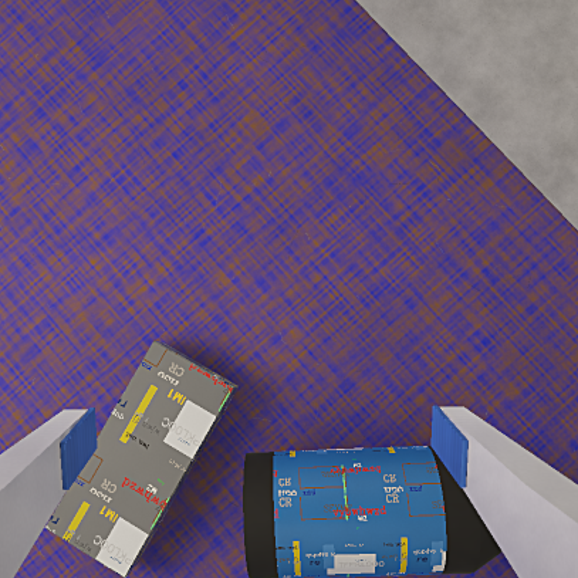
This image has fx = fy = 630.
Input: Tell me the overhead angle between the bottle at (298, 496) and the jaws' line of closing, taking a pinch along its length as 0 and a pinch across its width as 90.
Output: About 2 degrees.
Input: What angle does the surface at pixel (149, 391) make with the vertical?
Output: About 90 degrees.
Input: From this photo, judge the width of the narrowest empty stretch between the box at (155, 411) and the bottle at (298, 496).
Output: About 1 inch.
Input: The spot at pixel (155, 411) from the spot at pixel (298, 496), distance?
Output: About 4 inches.
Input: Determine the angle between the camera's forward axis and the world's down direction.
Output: About 8 degrees.
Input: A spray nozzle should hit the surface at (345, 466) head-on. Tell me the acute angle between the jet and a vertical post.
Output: About 55 degrees.
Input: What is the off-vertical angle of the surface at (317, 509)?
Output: About 75 degrees.
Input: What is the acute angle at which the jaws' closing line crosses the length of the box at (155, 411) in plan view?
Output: About 60 degrees.
